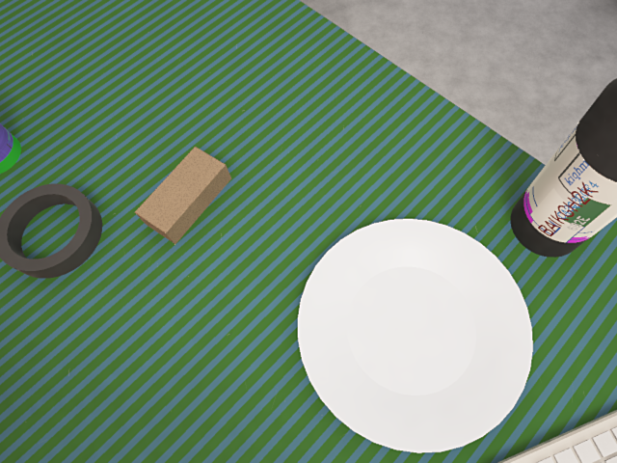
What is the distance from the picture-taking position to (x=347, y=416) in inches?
15.76

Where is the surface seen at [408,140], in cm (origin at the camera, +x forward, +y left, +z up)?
(53.6, -11.9, 10.9)

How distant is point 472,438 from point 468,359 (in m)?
0.071

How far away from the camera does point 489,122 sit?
125.9 cm

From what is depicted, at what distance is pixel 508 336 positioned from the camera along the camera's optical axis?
1.388 ft

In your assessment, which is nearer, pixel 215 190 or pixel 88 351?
pixel 88 351

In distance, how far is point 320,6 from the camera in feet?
4.868

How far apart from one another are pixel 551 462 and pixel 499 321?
0.405 feet

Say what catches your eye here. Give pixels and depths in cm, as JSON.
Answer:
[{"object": "plate", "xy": [415, 336], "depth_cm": 43.9}, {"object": "box", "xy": [184, 195], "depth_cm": 48.8}]

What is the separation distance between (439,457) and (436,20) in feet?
4.527

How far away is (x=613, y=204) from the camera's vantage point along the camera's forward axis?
0.357 meters

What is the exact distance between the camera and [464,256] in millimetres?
458

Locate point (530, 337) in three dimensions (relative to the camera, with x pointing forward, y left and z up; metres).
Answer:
(0.415, -0.207, -0.098)

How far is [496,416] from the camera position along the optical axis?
0.391m

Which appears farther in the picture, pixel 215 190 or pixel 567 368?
pixel 215 190

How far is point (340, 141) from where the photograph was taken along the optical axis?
0.541 m

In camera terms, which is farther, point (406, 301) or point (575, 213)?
point (406, 301)

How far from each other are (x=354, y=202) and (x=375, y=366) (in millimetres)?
179
